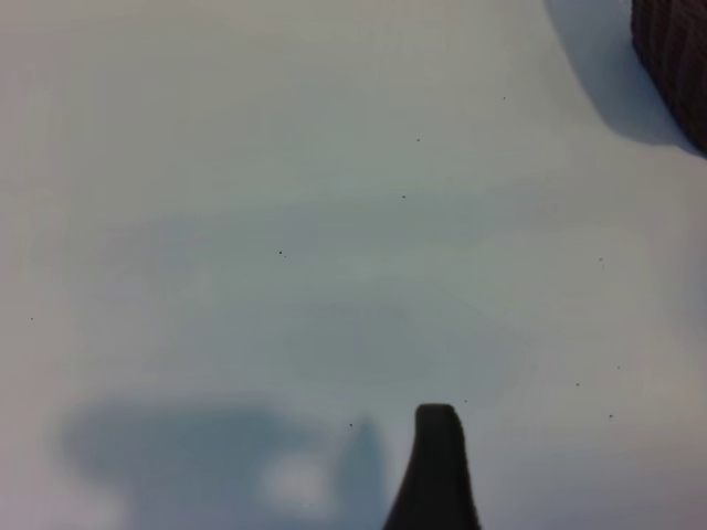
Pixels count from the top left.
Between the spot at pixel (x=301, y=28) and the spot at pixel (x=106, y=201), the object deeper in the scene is the spot at pixel (x=301, y=28).
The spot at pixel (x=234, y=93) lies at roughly 44 cm from the camera.
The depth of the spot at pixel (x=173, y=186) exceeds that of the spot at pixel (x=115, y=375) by 8 cm.
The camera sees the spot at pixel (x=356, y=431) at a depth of 29 cm.
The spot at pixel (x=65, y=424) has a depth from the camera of 30 cm.
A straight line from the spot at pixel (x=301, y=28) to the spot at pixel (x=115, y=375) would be 32 cm long.
